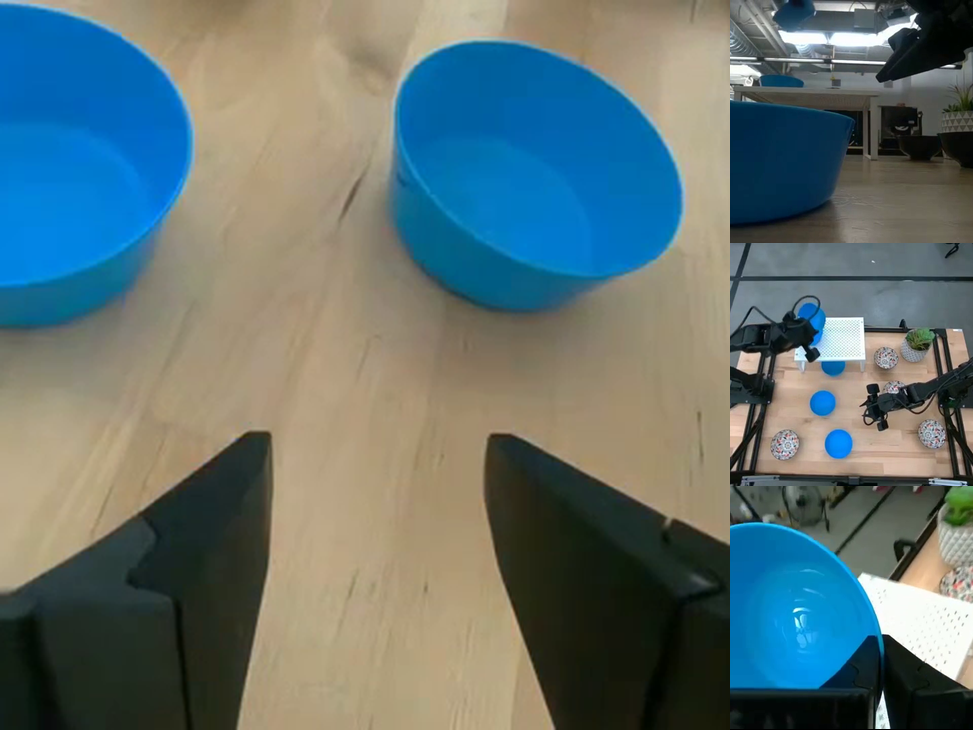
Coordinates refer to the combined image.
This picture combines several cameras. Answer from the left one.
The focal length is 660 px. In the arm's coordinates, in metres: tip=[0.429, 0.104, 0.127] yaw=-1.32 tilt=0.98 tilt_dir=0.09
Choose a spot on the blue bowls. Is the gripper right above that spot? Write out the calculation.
Blue bowls: pixel (510, 193)
Spot straight below the gripper: (265, 634)
Error right in the image ≈ 0.104 m
Error up in the image ≈ 0.198 m
Image right, in the arm's axes = (cos(yaw), sin(yaw)) = (cos(-1.32), sin(-1.32)) = (0.248, -0.969)
Image up, in the arm's axes = (-sin(yaw), cos(yaw)) = (0.969, 0.248)
Move = error right · image right + error up · image up = 0.104 · (0.248, -0.969) + 0.198 · (0.969, 0.248) = (0.218, -0.052) m
Target = tip + move = (0.429, 0.104) + (0.218, -0.052) = (0.647, 0.052) m
Distance to move = √(0.218² + (-0.052)²) = 0.224 m
Lined up (within 0.02 m)? 0.224 ≥ 0.02, so no
